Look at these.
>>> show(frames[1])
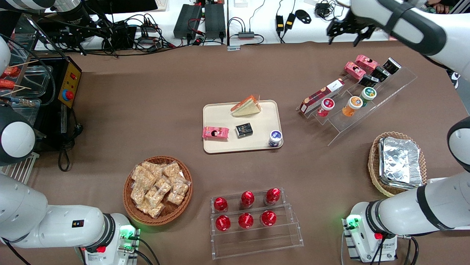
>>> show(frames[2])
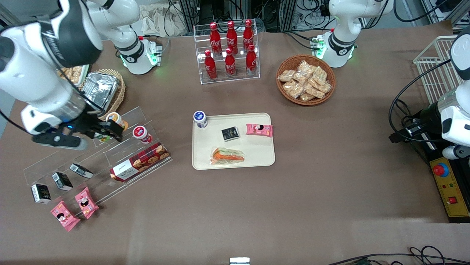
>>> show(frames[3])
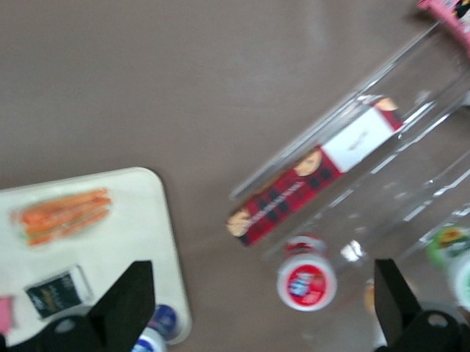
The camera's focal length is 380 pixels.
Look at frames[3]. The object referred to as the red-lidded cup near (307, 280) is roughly 8.4 centimeters long.
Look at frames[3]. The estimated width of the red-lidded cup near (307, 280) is 5.7 centimeters.
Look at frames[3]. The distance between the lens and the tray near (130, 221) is 55.2 centimeters.
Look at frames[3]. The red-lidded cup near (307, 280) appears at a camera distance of 38.2 centimeters.
